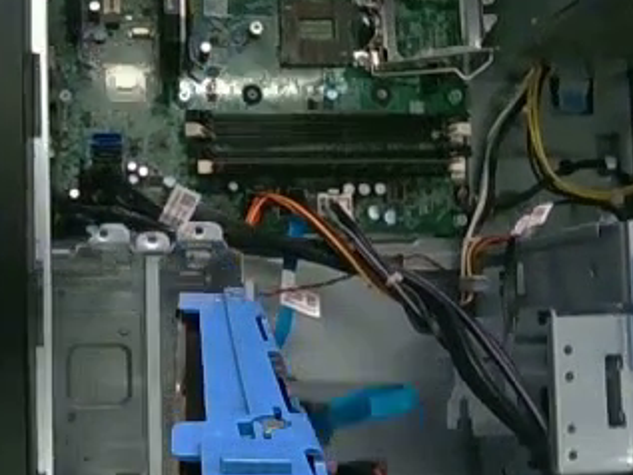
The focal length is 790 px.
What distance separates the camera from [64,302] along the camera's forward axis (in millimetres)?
430

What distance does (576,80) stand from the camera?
507 mm

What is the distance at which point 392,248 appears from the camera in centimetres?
46.7

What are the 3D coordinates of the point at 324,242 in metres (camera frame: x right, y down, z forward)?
(0.003, 0.003, 0.408)

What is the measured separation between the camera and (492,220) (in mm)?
482

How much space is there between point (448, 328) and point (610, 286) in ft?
0.244

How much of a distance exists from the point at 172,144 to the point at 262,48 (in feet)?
0.250

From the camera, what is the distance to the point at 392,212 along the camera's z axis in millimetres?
456

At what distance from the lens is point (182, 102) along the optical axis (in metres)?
0.443

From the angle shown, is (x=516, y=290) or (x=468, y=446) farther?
(x=468, y=446)

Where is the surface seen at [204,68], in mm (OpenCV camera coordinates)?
(-64, -95, 449)

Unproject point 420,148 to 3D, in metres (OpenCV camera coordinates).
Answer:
(0.056, -0.049, 0.463)

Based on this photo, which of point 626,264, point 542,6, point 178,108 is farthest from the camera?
point 178,108

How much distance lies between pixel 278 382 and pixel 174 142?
0.958ft

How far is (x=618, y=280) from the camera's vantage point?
0.339 meters

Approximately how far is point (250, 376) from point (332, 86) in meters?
0.317

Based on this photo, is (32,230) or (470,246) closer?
(32,230)

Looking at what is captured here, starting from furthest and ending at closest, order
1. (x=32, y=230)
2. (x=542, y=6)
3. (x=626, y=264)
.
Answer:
1. (x=542, y=6)
2. (x=626, y=264)
3. (x=32, y=230)

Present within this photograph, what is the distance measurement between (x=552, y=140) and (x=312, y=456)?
1.328 ft

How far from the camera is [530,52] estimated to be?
1.477ft

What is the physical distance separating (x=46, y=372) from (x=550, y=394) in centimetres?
19.3

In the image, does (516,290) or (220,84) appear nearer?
(516,290)

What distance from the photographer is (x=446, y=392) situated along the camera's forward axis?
47.7cm
